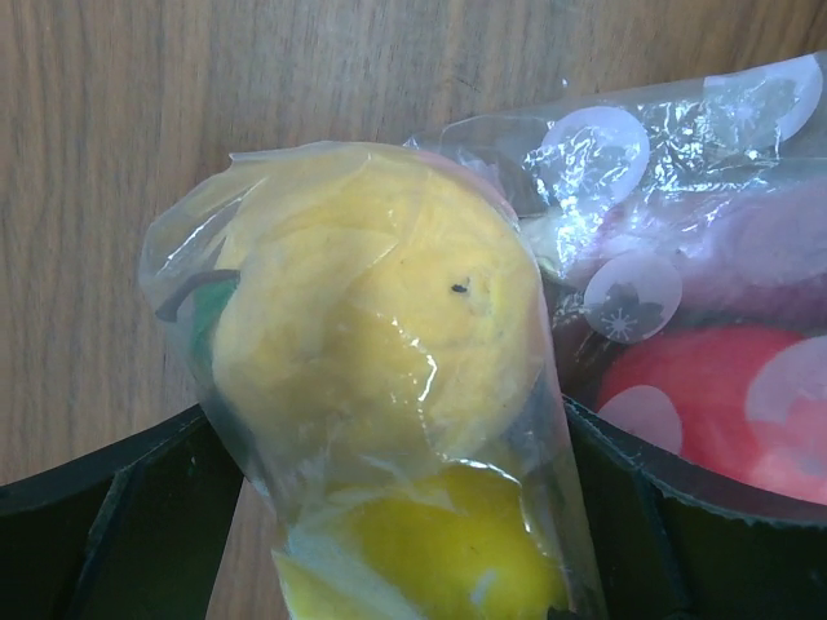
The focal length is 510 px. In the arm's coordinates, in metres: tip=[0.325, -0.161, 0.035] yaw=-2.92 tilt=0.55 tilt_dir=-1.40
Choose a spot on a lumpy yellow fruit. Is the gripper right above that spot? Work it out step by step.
Lumpy yellow fruit: pixel (380, 342)
Spot straight below the gripper: (394, 397)
Gap right in the picture ≈ -0.001 m
Gap up in the picture ≈ 0.035 m
Picture right, in the arm's axes = (cos(yaw), sin(yaw)) = (cos(-2.92), sin(-2.92)) = (-0.976, -0.220)
Picture up, in the arm's axes = (-sin(yaw), cos(yaw)) = (0.220, -0.976)
Move = gap right × picture right + gap up × picture up = -0.001 × (-0.976, -0.220) + 0.035 × (0.220, -0.976) = (0.009, -0.034) m
Target = tip + move = (0.325, -0.161) + (0.009, -0.034) = (0.334, -0.195) m
Distance to move = √(0.009² + (-0.034)²) = 0.035 m
Lined up (within 0.02 m)? 0.035 ≥ 0.02, so no
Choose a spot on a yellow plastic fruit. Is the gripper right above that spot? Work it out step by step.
Yellow plastic fruit: pixel (449, 545)
Spot straight below the gripper: (394, 397)
Gap right in the picture ≈ 0.011 m
Gap up in the picture ≈ -0.006 m
Picture right, in the arm's axes = (cos(yaw), sin(yaw)) = (cos(-2.92), sin(-2.92)) = (-0.976, -0.220)
Picture up, in the arm's axes = (-sin(yaw), cos(yaw)) = (0.220, -0.976)
Move = gap right × picture right + gap up × picture up = 0.011 × (-0.976, -0.220) + (-0.006) × (0.220, -0.976) = (-0.012, 0.003) m
Target = tip + move = (0.325, -0.161) + (-0.012, 0.003) = (0.313, -0.158) m
Distance to move = √((-0.012)² + 0.003²) = 0.012 m
Lined up (within 0.02 m)? 0.012 < 0.02, so yes
